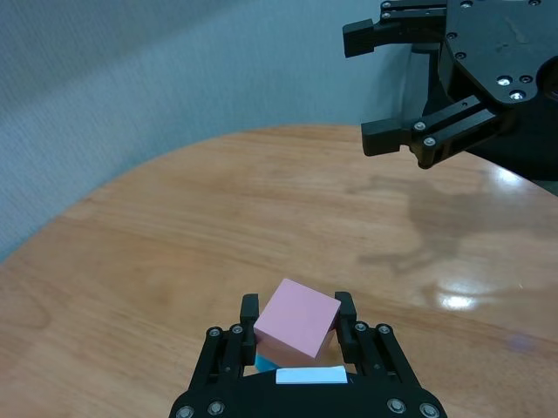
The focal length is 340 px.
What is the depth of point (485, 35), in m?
0.17
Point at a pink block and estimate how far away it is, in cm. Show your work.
Location: (293, 326)
Opposite edges: (276, 363), (313, 290)
Size in the image = √((313 − 276)² + (363 − 290)²) = 82 px
True size ≈ 3.8 cm
Distance from the camera = focal length × true size / size in the image = 340 × 3.8 / 82 = 15.8 cm
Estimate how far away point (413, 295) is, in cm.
26.6
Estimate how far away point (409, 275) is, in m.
0.28
